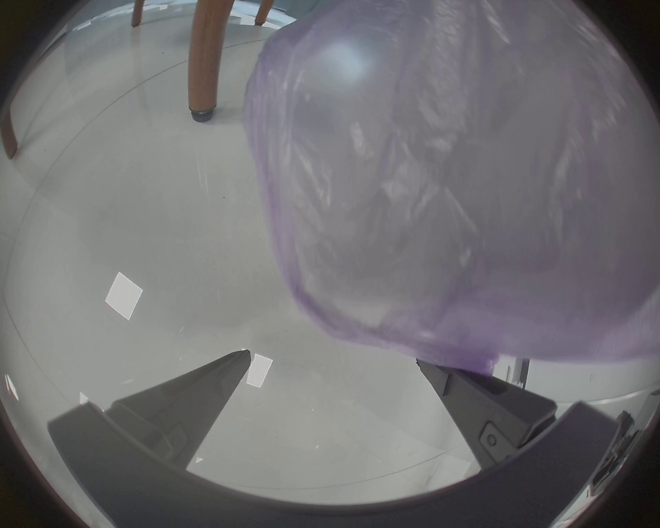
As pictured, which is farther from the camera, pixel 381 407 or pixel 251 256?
pixel 381 407

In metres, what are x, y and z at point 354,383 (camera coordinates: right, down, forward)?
(0.023, 0.121, 0.157)

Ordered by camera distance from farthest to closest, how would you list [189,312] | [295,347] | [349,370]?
[349,370], [295,347], [189,312]

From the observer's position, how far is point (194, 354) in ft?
0.321

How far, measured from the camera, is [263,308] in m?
0.130

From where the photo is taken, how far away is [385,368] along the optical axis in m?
0.180

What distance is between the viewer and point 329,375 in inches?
5.76

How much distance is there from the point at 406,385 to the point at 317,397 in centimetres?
13.0

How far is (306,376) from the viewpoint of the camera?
13.6 centimetres

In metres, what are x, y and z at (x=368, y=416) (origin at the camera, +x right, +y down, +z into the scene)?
(0.041, 0.171, 0.157)

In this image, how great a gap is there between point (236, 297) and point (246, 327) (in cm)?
2.4

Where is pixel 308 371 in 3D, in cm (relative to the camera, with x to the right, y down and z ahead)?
(-2.0, 9.3, 13.7)

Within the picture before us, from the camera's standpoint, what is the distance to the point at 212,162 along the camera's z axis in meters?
0.125

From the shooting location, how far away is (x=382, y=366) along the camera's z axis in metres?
0.178

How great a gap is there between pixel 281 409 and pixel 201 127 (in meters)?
0.268

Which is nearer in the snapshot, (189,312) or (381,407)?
(189,312)

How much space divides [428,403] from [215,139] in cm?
43.9

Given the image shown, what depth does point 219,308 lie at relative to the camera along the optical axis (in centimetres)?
11.4

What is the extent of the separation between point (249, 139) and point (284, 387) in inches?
8.98

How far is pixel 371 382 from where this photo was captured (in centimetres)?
16.7

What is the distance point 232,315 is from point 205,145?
15.3 centimetres

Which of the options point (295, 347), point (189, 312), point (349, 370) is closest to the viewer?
point (189, 312)

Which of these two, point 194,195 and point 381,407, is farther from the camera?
point 381,407
